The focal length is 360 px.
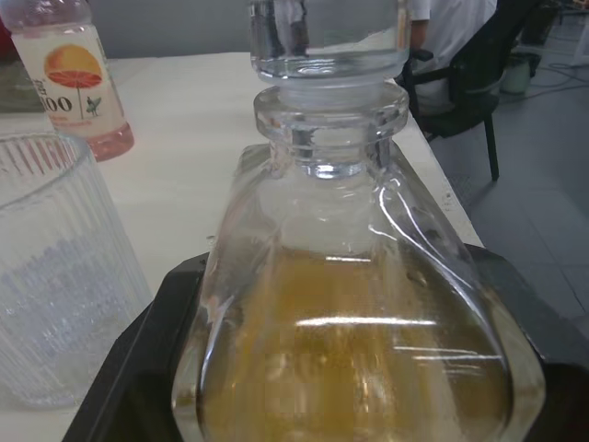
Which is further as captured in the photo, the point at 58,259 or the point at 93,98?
the point at 93,98

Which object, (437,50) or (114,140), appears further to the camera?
(437,50)

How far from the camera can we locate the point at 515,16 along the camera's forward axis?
1.010 m

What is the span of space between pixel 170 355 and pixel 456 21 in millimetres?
1229

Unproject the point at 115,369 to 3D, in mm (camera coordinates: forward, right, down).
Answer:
(61, -30, 25)

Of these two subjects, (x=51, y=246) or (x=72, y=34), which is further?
(x=72, y=34)

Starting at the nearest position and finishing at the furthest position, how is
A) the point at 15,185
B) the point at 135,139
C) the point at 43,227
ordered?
the point at 43,227, the point at 15,185, the point at 135,139

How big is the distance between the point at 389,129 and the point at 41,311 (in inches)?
5.06

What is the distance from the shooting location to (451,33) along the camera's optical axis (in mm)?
1042

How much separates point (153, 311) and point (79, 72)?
30.4 centimetres

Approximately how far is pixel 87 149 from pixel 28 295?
0.053 meters

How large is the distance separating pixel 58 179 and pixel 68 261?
2.9 cm

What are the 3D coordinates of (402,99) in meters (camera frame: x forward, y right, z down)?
(0.075, 0.023, -0.025)

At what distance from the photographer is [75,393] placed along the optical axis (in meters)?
0.149

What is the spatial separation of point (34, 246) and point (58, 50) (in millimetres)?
240

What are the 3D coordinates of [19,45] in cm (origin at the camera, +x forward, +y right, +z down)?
(28.1, -21.5, -13.7)

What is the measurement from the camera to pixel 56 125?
0.314 m

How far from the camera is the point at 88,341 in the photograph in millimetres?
141

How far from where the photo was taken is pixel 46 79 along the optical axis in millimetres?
291

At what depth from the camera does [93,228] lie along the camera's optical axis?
0.425 feet

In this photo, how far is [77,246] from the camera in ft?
0.410

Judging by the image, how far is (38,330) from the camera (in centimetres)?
12.7

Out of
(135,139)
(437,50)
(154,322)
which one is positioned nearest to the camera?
(154,322)
